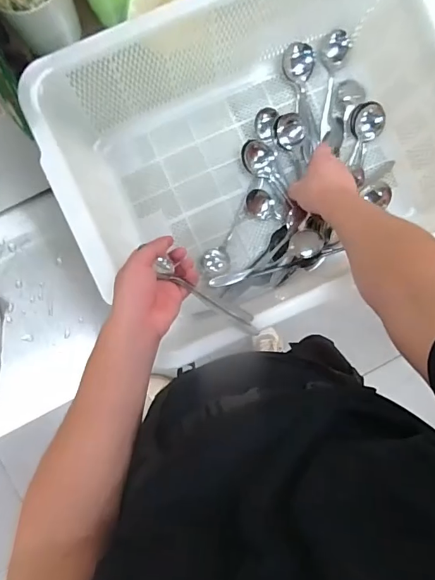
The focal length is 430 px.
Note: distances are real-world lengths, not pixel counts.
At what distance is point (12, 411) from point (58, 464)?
1.225 ft

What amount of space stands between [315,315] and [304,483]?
1346mm

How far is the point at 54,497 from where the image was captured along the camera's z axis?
1.184 ft

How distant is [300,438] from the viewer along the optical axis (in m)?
0.310

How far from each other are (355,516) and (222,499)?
8.9cm

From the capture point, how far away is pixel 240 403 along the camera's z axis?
372 mm

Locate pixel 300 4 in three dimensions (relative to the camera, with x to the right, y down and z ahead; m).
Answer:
(0.121, -0.414, 0.657)

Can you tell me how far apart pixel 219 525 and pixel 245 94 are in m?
0.669

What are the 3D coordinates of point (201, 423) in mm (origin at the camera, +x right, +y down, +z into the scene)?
(-14, 117, 365)

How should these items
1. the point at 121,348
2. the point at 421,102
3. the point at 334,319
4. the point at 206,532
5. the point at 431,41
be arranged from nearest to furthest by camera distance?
the point at 206,532 → the point at 121,348 → the point at 431,41 → the point at 421,102 → the point at 334,319

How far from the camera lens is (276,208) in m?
0.719

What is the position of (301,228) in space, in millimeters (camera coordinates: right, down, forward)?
(134, -96, 685)

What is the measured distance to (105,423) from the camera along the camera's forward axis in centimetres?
41.1

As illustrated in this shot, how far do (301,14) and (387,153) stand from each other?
248 millimetres

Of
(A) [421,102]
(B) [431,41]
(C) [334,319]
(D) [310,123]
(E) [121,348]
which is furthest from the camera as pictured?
(C) [334,319]

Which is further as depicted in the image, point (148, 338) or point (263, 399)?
point (148, 338)

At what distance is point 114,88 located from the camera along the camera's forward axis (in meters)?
0.642

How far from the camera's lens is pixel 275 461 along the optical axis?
29.4cm

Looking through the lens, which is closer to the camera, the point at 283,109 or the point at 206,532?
the point at 206,532

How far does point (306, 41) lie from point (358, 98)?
12.2 cm

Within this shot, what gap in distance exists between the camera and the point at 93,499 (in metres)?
0.366

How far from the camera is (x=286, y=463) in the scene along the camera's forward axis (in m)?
0.289
